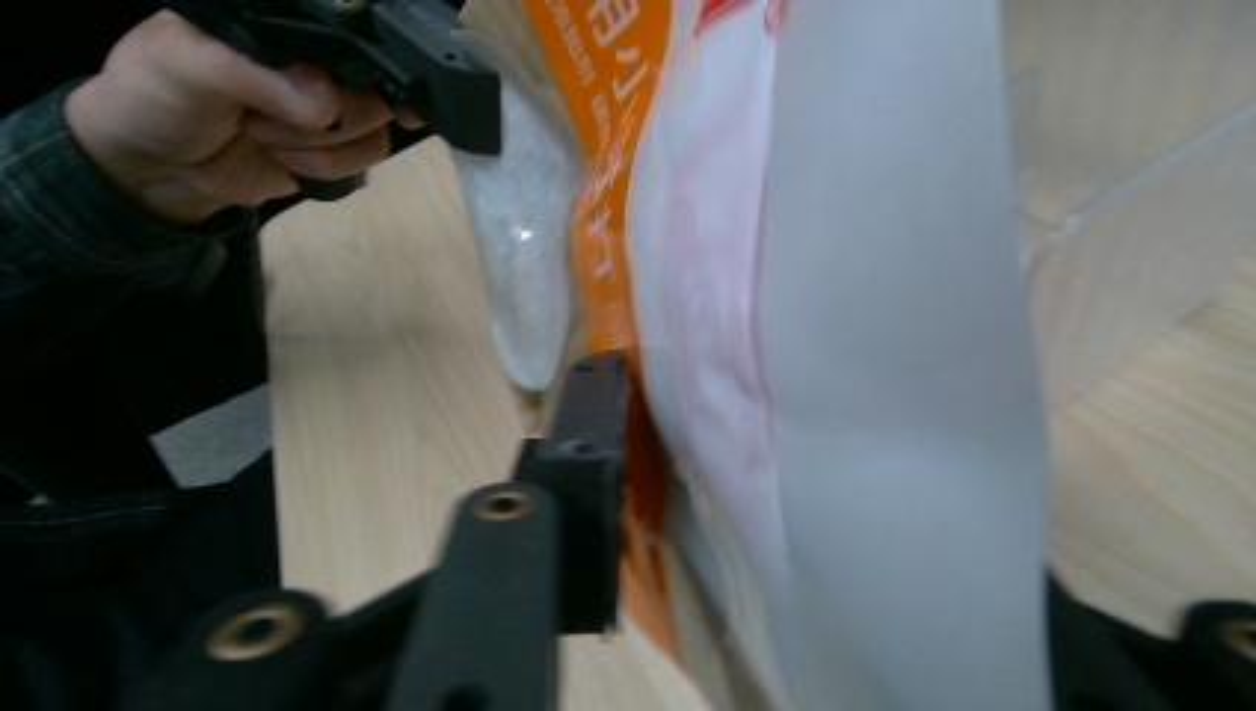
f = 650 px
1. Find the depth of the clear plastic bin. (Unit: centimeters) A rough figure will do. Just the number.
22
